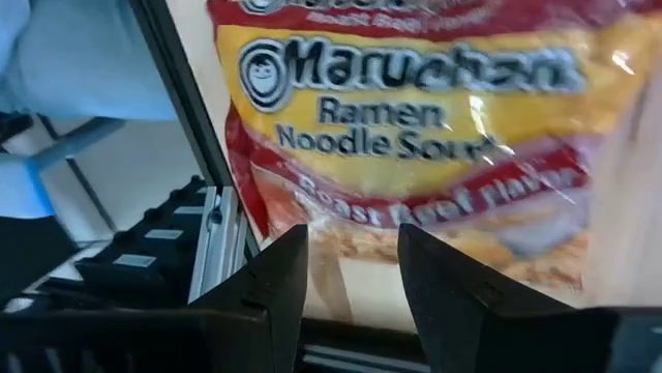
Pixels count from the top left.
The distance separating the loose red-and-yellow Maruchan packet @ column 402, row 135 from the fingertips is 43 millimetres.
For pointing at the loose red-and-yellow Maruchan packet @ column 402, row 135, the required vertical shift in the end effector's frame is up.
